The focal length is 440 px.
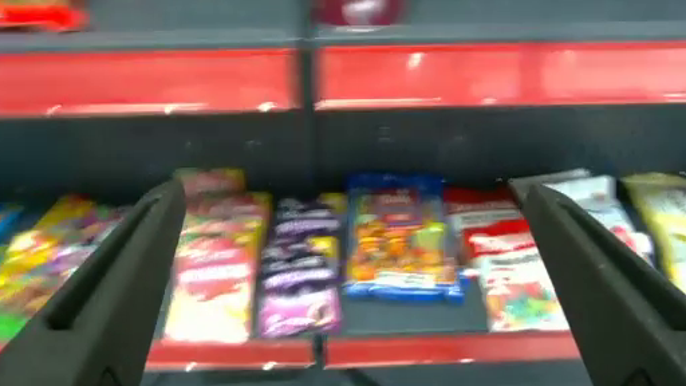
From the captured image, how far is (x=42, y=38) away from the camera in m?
0.305

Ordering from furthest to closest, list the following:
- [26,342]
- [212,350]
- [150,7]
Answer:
[212,350]
[150,7]
[26,342]

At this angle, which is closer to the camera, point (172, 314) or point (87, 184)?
point (172, 314)

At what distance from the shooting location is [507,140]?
753 millimetres

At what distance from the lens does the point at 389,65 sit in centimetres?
29.9

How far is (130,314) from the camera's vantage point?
86 mm

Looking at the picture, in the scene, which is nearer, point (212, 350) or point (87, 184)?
point (212, 350)

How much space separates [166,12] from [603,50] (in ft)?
1.014

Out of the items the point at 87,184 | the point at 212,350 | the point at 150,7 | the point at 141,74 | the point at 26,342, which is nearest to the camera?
the point at 26,342

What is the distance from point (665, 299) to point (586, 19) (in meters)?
0.292

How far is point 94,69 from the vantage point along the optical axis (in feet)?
0.972

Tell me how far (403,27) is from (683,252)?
0.637 m

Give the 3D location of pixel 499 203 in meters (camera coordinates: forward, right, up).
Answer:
(0.752, 0.259, -0.018)

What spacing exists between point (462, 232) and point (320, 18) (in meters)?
0.460

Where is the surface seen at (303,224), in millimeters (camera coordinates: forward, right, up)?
(715, -64, -52)

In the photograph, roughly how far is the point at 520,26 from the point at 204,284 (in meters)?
0.506

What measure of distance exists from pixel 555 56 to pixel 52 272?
704 millimetres

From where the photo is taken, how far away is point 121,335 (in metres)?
0.082

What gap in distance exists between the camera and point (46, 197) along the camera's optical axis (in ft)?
2.576

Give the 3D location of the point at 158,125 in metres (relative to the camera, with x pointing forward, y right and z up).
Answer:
(0.700, -0.292, 0.106)

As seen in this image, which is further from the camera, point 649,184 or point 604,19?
point 649,184

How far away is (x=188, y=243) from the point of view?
655mm

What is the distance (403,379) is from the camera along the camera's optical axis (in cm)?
93.1
